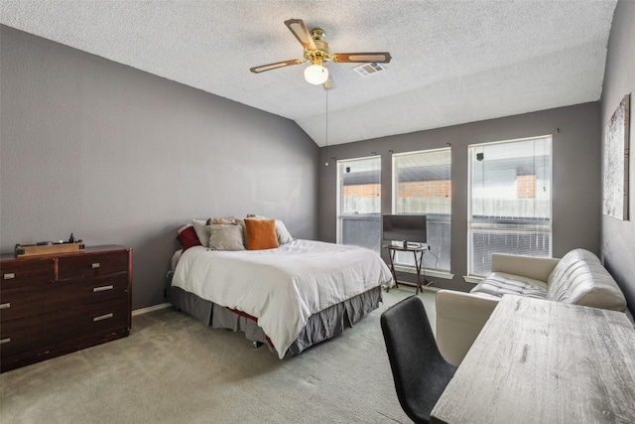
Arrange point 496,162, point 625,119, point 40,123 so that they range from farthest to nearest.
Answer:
1. point 496,162
2. point 40,123
3. point 625,119

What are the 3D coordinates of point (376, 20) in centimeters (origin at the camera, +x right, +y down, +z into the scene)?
(48, -157, 243)

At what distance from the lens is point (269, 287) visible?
2.44 metres

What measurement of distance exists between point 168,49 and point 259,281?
246cm

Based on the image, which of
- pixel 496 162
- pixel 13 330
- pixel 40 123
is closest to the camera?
pixel 13 330

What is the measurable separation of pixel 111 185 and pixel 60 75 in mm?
1119

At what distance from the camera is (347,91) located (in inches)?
157

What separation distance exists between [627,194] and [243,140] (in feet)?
13.7

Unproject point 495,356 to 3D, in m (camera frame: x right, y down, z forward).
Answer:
(0.59, 0.48, 0.98)

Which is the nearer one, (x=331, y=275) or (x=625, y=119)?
(x=625, y=119)

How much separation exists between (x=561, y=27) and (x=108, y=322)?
187 inches

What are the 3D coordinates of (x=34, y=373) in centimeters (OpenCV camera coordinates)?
(-212, 121, 221)

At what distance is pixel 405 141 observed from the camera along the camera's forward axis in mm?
4875

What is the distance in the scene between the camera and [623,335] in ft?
3.75

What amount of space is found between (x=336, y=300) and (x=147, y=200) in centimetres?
253

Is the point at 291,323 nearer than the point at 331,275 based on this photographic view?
Yes

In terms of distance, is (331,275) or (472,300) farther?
(331,275)

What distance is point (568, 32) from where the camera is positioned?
254cm

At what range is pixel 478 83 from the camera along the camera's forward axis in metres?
3.55

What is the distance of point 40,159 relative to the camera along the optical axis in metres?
2.77

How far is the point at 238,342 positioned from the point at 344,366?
105 cm

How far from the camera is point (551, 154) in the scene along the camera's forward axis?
3.68m

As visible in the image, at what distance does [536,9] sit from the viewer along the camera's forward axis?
225 centimetres
